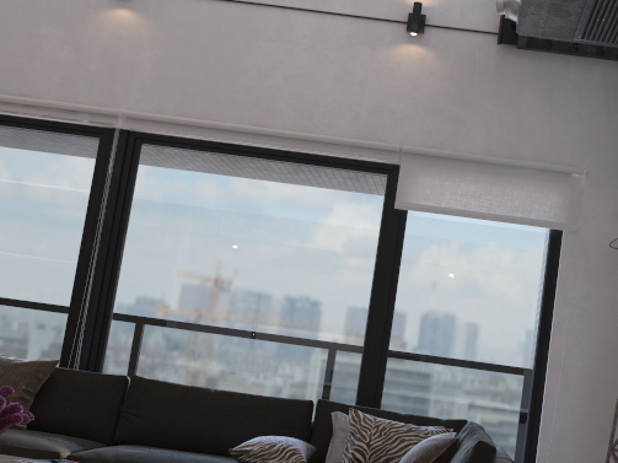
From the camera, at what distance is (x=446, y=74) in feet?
20.2

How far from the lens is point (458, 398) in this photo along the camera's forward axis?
5.99m

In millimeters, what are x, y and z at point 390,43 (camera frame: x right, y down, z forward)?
(466, -1079, 6234)

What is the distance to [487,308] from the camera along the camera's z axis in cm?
604

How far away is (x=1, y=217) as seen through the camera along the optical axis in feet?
21.2

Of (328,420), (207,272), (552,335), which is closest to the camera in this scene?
(328,420)

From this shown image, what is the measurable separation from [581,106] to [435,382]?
5.78 feet

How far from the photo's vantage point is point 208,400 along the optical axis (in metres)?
5.59

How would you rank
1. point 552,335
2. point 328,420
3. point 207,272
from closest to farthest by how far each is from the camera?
1. point 328,420
2. point 552,335
3. point 207,272

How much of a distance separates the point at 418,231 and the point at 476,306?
535 mm

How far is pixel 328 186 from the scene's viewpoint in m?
6.25

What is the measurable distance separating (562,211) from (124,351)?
2578mm

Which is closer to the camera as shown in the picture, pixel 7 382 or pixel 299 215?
pixel 7 382

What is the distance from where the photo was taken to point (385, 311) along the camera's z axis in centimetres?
608

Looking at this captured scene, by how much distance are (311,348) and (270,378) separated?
28cm

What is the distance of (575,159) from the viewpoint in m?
6.01

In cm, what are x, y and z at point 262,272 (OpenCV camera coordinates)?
(-26, 23, 623)

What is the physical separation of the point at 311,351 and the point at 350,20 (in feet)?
6.27

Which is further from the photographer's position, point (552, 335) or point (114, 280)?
point (114, 280)

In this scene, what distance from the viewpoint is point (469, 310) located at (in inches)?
238

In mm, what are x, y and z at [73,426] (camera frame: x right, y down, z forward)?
(-1171, 977, 5605)

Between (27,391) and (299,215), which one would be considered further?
(299,215)

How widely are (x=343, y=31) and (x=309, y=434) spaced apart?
2.31 m
